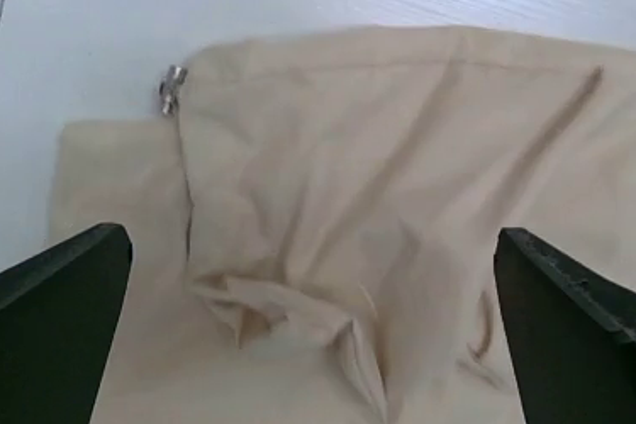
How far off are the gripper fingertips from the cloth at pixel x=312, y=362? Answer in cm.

roughly 25 cm

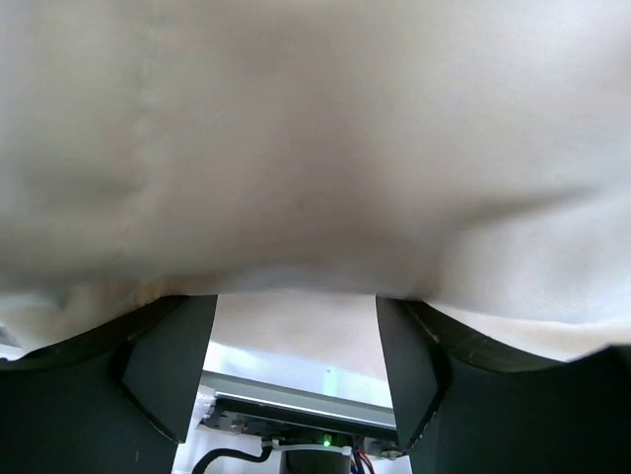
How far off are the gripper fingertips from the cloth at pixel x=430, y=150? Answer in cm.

roughly 7 cm

